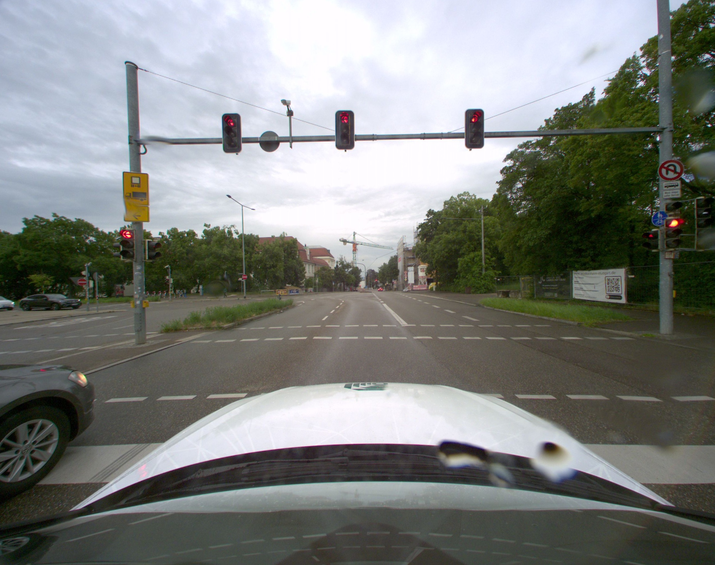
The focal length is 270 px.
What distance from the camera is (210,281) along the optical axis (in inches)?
1968

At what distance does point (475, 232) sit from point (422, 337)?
33271mm

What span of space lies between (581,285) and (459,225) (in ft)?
80.2

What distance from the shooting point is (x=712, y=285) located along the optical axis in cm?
1000

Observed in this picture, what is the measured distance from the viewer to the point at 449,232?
149 feet

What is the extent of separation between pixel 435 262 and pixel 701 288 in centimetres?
2868

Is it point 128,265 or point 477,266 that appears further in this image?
point 128,265

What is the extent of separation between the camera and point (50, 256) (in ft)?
130

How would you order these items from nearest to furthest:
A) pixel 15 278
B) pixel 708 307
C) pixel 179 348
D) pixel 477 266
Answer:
pixel 179 348 < pixel 708 307 < pixel 477 266 < pixel 15 278

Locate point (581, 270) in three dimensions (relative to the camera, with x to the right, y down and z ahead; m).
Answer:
(13.20, -0.63, 16.14)

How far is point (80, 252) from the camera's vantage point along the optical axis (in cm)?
4428

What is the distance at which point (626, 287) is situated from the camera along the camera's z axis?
13.3 metres

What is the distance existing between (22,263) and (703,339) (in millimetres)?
65010

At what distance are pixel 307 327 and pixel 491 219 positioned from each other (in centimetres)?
3591

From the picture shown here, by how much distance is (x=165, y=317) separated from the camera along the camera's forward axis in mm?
15537

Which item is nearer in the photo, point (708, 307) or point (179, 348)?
point (179, 348)

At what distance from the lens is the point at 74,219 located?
4542 cm

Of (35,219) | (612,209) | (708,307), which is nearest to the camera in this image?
(708,307)

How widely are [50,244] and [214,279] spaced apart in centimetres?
2188

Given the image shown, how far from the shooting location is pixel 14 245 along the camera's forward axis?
41724mm

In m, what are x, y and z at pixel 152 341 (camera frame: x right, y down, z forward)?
(-6.35, 1.80, 8.10)

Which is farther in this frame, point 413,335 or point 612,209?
point 612,209

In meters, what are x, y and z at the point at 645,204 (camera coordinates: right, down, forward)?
(10.85, -2.89, 10.27)
